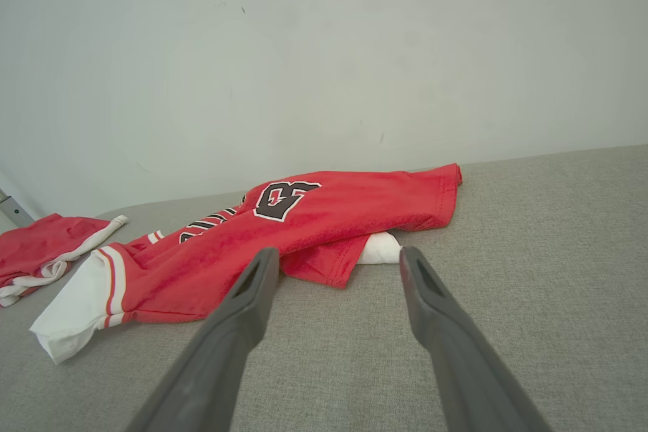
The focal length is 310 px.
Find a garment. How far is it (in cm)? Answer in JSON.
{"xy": [158, 279], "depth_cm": 27.4}
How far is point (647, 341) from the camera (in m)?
0.17
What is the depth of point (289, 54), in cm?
49.3
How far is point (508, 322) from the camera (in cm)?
20.4
